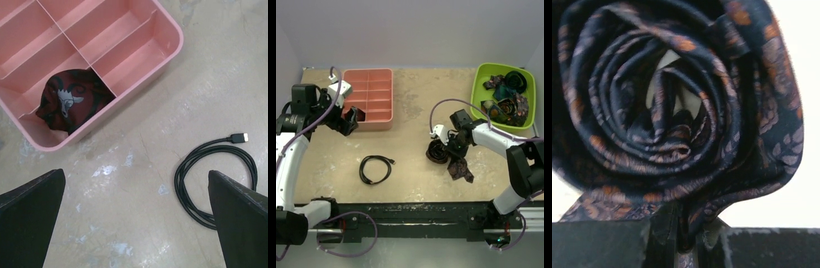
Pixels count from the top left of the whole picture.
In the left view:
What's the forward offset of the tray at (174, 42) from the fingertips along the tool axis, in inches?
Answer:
Approximately 9.1 inches.
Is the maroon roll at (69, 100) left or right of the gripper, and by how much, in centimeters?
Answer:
It's 8.9 centimeters to the left.
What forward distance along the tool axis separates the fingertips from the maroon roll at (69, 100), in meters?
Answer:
Around 0.149 meters forward.
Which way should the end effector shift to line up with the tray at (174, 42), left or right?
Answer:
Right, that's it.
